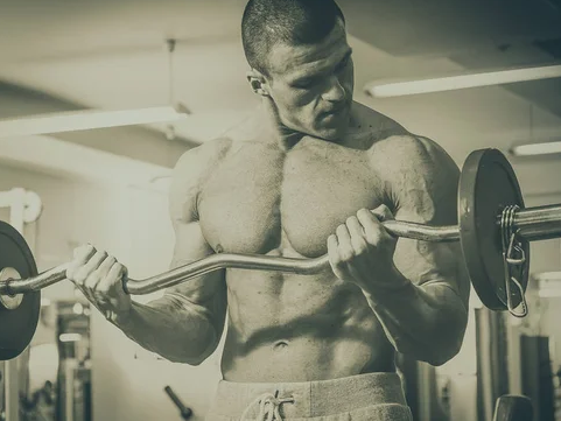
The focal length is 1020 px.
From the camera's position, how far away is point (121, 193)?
9.07 meters

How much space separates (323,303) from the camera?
1.99m

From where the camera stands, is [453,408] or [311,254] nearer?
[311,254]

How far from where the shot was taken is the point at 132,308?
6.50ft

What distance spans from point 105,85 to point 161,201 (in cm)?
255

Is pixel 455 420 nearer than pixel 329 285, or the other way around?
pixel 329 285

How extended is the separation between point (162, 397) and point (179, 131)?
2.24 m

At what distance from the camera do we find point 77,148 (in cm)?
749

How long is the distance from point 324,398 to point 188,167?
59cm

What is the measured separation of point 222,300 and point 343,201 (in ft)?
1.34

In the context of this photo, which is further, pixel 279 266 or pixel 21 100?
pixel 21 100

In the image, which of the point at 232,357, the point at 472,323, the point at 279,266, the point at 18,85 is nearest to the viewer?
the point at 279,266

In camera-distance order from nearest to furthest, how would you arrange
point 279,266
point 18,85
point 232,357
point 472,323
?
point 279,266 → point 232,357 → point 18,85 → point 472,323

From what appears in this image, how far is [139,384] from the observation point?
879cm

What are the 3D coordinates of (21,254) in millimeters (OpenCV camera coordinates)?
(-583, 100, 2291)

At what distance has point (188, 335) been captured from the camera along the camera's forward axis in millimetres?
2135

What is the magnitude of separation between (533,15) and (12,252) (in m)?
3.81

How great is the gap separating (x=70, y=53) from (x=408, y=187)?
4.37 metres

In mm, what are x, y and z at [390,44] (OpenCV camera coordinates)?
(625, -943, 5792)

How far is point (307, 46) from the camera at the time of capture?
6.33 ft

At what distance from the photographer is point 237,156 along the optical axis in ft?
7.07

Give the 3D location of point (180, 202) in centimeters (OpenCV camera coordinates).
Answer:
(-22, -2, 220)

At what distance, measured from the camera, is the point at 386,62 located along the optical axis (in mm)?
6143
